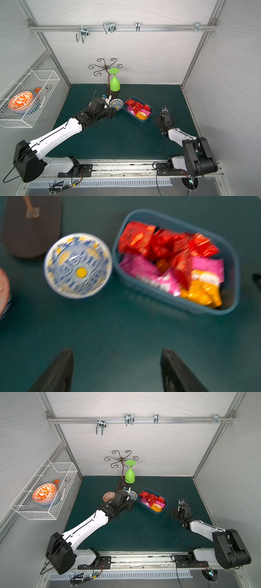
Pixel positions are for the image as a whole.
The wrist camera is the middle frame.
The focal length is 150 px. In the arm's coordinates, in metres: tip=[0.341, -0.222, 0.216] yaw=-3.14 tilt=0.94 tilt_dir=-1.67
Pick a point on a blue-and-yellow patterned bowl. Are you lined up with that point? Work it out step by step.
Blue-and-yellow patterned bowl: pixel (78, 264)
Spot straight below the gripper: (102, 357)
Gap right in the image ≈ -0.058 m
Gap up in the image ≈ 0.158 m
Image right, in the arm's axes = (cos(yaw), sin(yaw)) = (cos(-3.14), sin(-3.14)) = (-1.000, -0.002)
Image up, in the arm's axes = (-sin(yaw), cos(yaw)) = (0.002, -1.000)
Move = gap right × image right + gap up × image up = -0.058 × (-1.000, -0.002) + 0.158 × (0.002, -1.000) = (0.058, -0.158) m
Goal = tip + move = (0.341, -0.222) + (0.058, -0.158) = (0.399, -0.380) m
Length of the move = √(0.058² + (-0.158)²) = 0.168 m
Lined up (within 0.02 m)? 0.168 ≥ 0.02, so no
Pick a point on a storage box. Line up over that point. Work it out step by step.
Storage box: pixel (149, 290)
Spot straight below the gripper: (102, 357)
Gap right in the image ≈ 0.080 m
Gap up in the image ≈ 0.103 m
Image right, in the arm's axes = (cos(yaw), sin(yaw)) = (cos(-3.14), sin(-3.14)) = (-1.000, -0.002)
Image up, in the arm's axes = (-sin(yaw), cos(yaw)) = (0.002, -1.000)
Move = gap right × image right + gap up × image up = 0.080 × (-1.000, -0.002) + 0.103 × (0.002, -1.000) = (-0.080, -0.103) m
Goal = tip + move = (0.341, -0.222) + (-0.080, -0.103) = (0.261, -0.325) m
Length of the move = √((-0.080)² + (-0.103)²) = 0.130 m
Already lined up (within 0.02 m)? 0.130 ≥ 0.02, so no
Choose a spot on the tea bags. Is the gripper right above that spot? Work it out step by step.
Tea bags: pixel (167, 257)
Spot straight below the gripper: (102, 357)
Gap right in the image ≈ 0.129 m
Gap up in the image ≈ 0.175 m
Image right, in the arm's axes = (cos(yaw), sin(yaw)) = (cos(-3.14), sin(-3.14)) = (-1.000, -0.002)
Image up, in the arm's axes = (-sin(yaw), cos(yaw)) = (0.002, -1.000)
Move = gap right × image right + gap up × image up = 0.129 × (-1.000, -0.002) + 0.175 × (0.002, -1.000) = (-0.129, -0.175) m
Goal = tip + move = (0.341, -0.222) + (-0.129, -0.175) = (0.212, -0.397) m
Length of the move = √((-0.129)² + (-0.175)²) = 0.217 m
Lined up (within 0.02 m)? 0.217 ≥ 0.02, so no
